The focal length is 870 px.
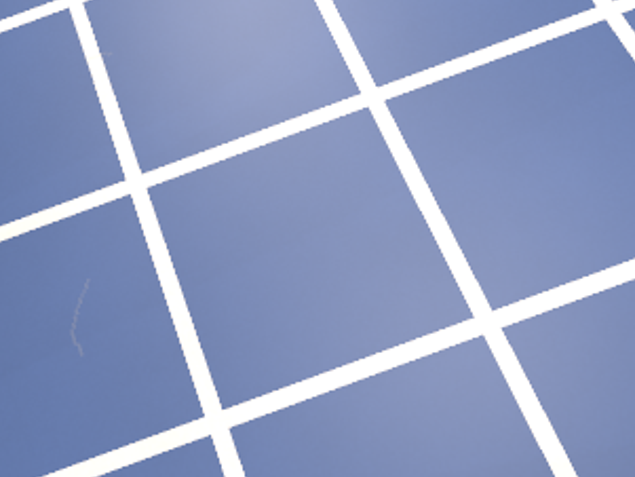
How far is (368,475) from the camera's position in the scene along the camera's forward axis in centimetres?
14.6

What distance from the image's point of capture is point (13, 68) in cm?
18.0

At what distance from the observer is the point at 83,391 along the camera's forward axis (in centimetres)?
15.2

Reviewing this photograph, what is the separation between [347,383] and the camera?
5.98 inches

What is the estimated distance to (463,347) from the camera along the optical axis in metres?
0.154

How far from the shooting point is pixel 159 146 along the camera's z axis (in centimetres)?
17.1
